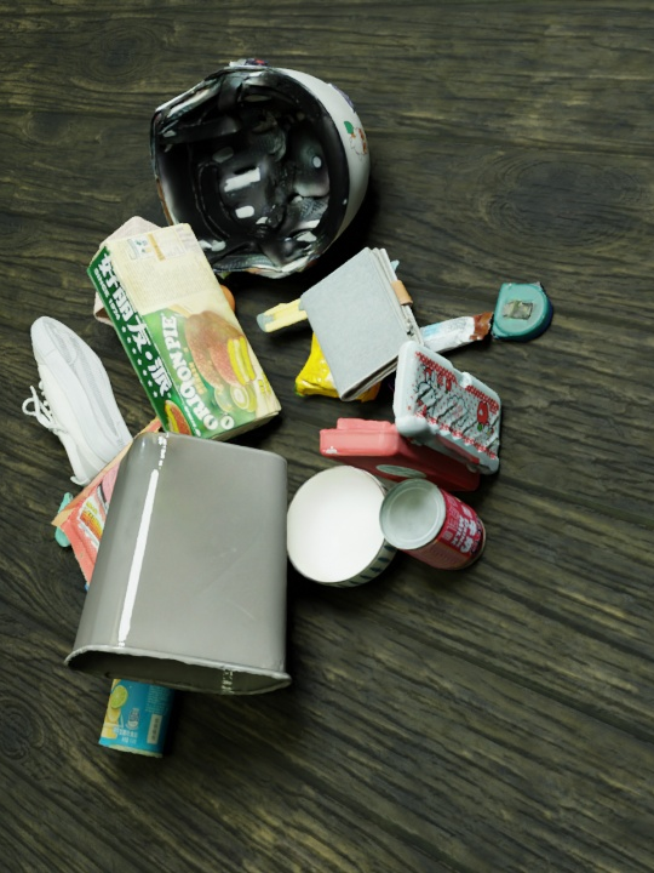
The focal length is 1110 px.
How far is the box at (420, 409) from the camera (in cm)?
99.2
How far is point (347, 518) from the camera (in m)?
1.048
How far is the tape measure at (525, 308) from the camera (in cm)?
106.3
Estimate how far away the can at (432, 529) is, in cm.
101.0
